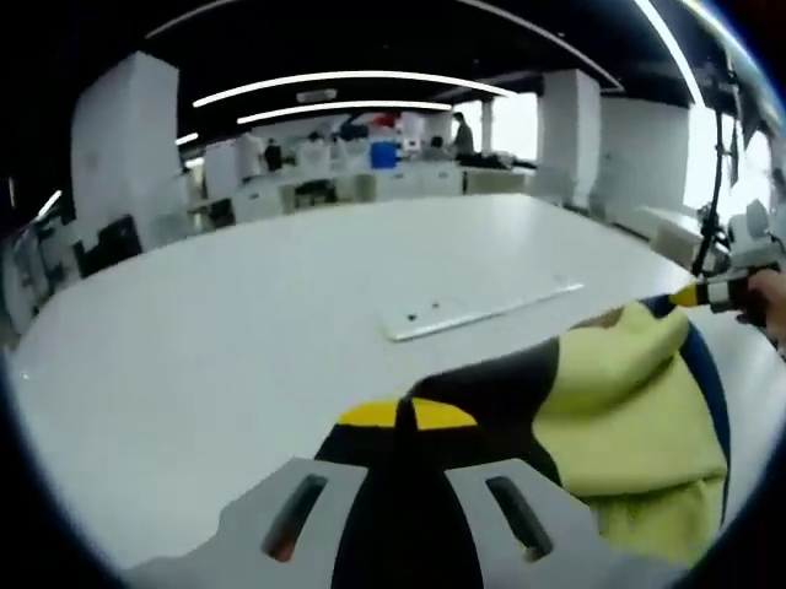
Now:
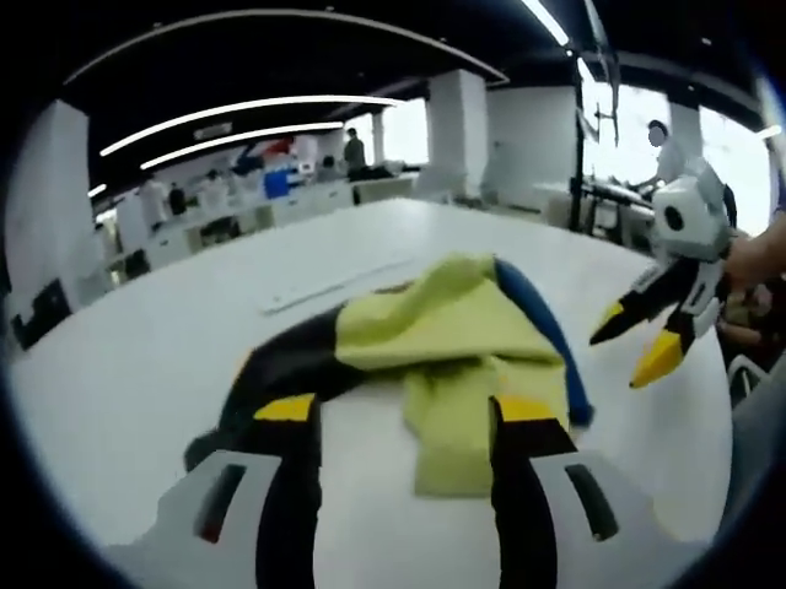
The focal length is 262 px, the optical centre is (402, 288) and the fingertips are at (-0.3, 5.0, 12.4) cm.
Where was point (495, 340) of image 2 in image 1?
[700, 458]
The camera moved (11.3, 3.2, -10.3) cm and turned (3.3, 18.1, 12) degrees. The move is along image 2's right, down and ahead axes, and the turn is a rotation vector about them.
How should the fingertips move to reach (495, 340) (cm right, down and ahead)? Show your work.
Match in image 1: (700, 458)
Lens distortion: too large to triangulate
Depth: about 20.8 cm
Right of the camera: about 7.8 cm
Down from the camera: about 4.3 cm
From the fingertips = (right, down, depth) - fingertips = (7.8, 4.3, 20.8) - (-0.3, 5.0, 12.4) = (8.1, -0.7, 8.4) cm
Would closing now pinch that exact spot? no
